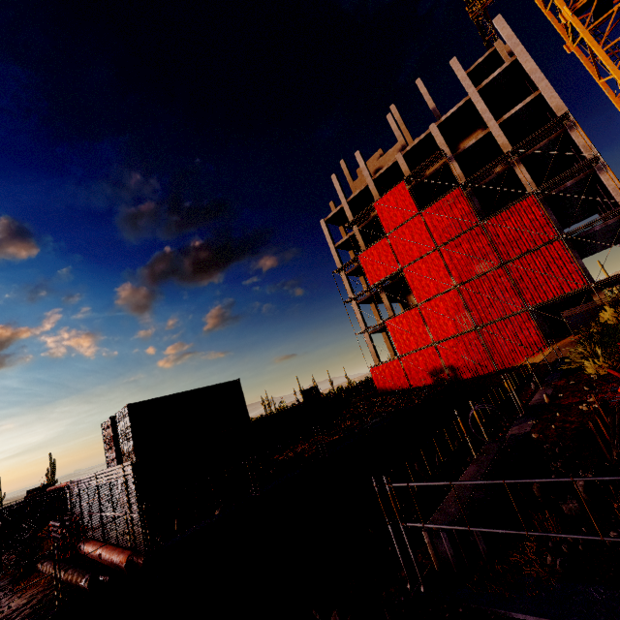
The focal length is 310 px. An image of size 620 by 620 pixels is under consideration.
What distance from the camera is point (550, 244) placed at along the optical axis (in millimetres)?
23125

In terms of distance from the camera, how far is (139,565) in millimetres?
8461

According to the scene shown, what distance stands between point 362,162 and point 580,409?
34.0 m

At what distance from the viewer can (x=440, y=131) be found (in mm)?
31703

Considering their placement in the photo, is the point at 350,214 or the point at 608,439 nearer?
the point at 608,439

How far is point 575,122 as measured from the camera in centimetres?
2197

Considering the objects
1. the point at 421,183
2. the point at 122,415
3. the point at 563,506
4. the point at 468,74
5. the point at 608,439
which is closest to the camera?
the point at 563,506

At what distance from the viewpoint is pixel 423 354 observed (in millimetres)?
29969

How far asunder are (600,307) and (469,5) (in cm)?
4948

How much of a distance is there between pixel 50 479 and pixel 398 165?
81.2 m

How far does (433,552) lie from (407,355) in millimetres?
27927

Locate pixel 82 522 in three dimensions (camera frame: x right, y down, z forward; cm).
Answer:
(-1080, 1011, 1473)

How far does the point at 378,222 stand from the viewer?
37281 millimetres

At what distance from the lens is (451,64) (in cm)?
2934

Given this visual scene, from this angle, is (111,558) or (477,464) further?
(111,558)

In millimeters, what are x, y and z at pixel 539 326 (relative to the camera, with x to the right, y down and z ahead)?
(18708, 1384, 25312)

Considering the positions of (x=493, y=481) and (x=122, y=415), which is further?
(x=122, y=415)

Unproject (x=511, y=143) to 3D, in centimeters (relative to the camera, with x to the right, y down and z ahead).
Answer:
(2004, -1648, 3075)

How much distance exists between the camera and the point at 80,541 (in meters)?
12.3

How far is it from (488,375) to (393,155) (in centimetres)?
2798

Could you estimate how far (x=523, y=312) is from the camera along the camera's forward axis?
24.4m

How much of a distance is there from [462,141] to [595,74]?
1904 cm

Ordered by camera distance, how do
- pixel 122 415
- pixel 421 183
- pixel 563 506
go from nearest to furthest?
1. pixel 563 506
2. pixel 122 415
3. pixel 421 183
